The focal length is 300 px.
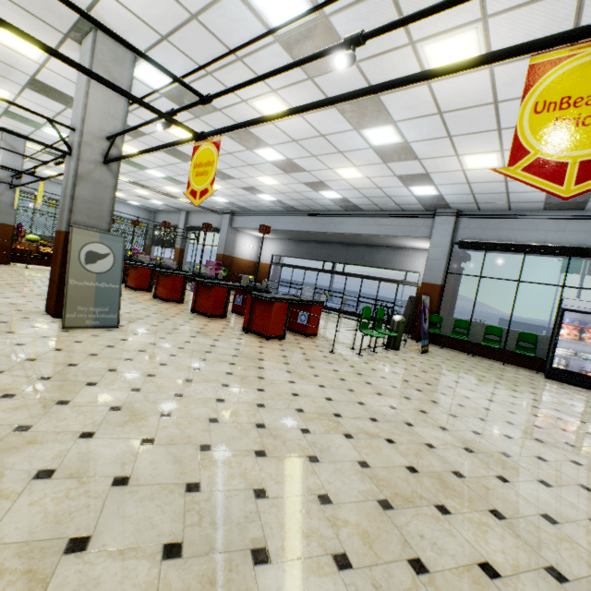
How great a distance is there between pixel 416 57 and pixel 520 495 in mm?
5551

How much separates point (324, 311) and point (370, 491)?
14193 mm

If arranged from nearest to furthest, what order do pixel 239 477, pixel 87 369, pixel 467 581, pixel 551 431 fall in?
pixel 467 581, pixel 239 477, pixel 87 369, pixel 551 431

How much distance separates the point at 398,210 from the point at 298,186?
13.8ft

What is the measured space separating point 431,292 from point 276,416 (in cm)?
960

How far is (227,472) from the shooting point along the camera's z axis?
6.93 feet

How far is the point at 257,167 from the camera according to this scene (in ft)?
33.4

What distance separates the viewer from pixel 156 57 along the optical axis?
5.45 metres

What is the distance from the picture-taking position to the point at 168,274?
930 cm

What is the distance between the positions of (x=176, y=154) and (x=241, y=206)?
6545 mm

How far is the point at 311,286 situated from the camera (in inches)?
2345

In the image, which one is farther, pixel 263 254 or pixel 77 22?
pixel 263 254

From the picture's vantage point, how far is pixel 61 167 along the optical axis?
50.5 ft

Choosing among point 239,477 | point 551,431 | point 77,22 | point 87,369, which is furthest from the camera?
point 77,22

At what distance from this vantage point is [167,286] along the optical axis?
928cm

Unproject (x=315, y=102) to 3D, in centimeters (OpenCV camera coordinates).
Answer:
(17, -162, 249)

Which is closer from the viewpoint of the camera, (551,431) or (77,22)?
(551,431)

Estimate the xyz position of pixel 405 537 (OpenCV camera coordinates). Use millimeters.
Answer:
(679, 1492, 1819)

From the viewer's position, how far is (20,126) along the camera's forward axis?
10328mm

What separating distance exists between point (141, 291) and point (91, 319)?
6415 millimetres

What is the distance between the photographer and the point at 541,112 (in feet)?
5.19

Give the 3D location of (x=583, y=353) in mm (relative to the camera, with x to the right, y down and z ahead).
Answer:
(7734, 1552, 7945)
